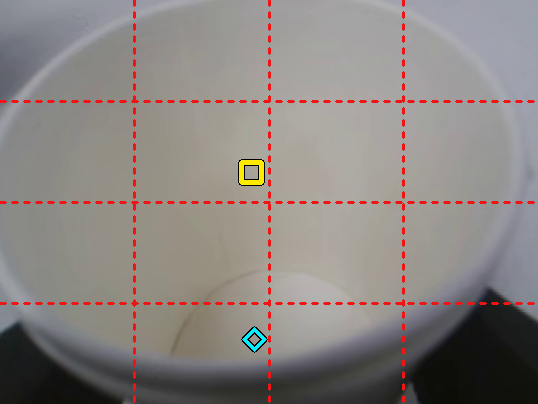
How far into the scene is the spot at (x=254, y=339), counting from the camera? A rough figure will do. Approx. 6 inches
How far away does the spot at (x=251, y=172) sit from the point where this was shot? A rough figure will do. Approx. 5 inches
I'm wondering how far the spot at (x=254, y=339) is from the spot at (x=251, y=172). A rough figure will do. Approx. 2 inches
